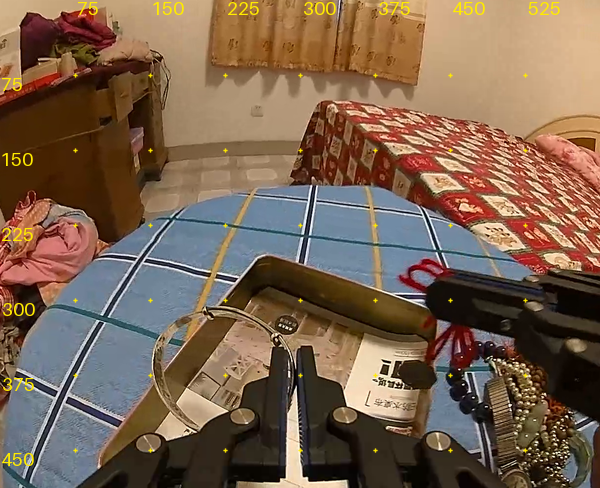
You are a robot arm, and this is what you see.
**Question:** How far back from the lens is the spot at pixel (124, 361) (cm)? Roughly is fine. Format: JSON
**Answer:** {"value_cm": 18}

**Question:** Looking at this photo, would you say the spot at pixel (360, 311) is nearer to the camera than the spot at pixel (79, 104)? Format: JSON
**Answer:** {"value": true}

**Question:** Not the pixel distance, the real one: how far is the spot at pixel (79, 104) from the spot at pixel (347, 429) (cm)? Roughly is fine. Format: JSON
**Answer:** {"value_cm": 111}

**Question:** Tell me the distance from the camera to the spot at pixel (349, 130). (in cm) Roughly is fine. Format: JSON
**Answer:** {"value_cm": 96}

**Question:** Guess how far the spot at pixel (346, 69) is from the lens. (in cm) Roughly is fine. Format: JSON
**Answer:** {"value_cm": 183}

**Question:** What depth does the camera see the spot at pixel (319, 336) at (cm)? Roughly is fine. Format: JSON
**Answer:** {"value_cm": 23}

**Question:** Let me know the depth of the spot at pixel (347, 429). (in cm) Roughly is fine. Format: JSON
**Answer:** {"value_cm": 7}

